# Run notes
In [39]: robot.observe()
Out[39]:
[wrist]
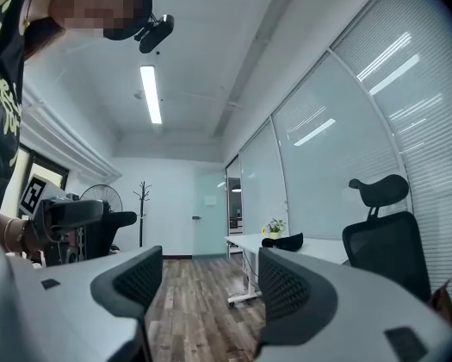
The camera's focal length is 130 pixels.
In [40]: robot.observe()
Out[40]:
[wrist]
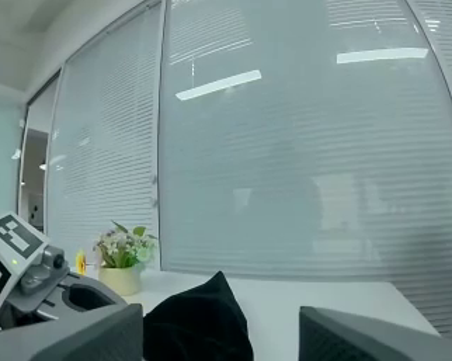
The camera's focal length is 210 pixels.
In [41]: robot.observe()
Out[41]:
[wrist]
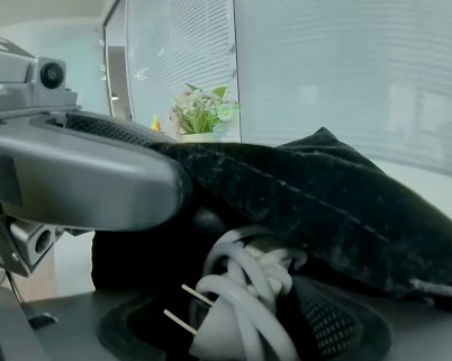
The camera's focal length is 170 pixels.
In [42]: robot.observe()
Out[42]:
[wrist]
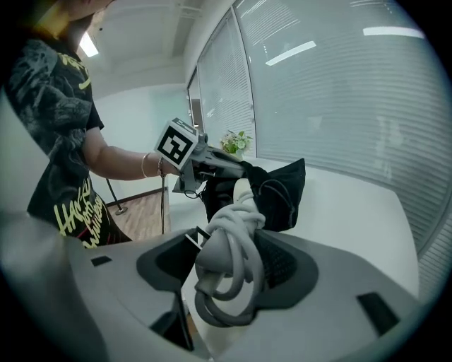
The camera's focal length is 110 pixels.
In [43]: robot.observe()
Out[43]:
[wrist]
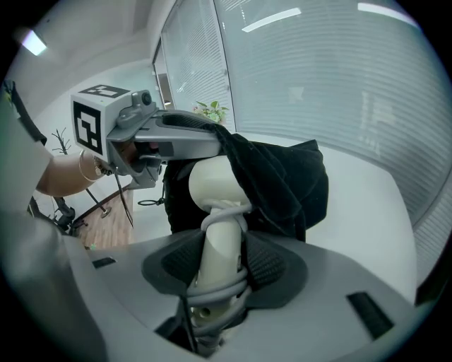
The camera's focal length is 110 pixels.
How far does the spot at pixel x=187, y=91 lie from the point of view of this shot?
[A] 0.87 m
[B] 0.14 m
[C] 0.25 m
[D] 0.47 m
A
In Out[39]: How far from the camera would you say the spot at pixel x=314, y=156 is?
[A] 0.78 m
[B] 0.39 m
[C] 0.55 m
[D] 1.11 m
D
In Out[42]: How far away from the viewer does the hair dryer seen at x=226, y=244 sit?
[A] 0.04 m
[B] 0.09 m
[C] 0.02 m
B
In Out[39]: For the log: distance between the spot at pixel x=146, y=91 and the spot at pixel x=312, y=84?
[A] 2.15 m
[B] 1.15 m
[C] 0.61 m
A
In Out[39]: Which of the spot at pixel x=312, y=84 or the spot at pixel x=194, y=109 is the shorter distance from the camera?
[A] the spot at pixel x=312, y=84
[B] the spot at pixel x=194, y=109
A
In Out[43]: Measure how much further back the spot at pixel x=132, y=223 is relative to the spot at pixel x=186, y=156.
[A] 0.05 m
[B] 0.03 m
A
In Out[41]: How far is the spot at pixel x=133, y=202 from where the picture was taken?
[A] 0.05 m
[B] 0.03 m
A
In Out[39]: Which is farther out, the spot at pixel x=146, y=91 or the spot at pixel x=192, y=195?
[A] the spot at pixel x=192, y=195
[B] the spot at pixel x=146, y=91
A
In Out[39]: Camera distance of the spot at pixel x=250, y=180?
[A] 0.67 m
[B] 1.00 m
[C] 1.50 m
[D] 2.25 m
D
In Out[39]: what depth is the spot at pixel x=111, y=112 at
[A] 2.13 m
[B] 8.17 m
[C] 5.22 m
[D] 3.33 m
A
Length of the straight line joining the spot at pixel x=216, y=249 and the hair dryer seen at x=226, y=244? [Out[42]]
0.01 m
